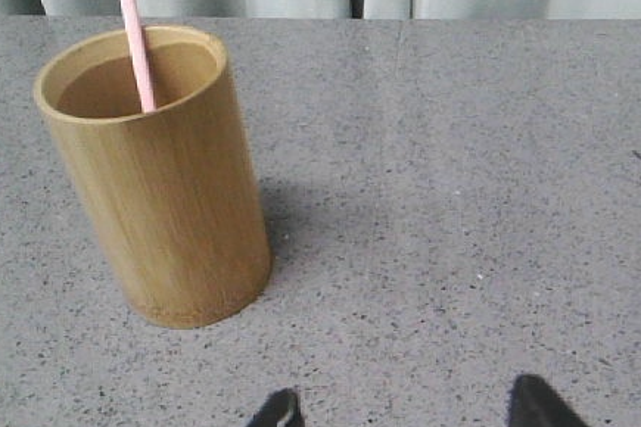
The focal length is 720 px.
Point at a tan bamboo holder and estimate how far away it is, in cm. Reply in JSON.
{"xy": [164, 175], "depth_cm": 30.5}
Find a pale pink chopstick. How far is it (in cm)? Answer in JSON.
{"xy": [137, 50], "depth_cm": 33.0}
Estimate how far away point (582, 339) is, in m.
0.364
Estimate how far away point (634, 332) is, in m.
0.367
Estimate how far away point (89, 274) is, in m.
0.406
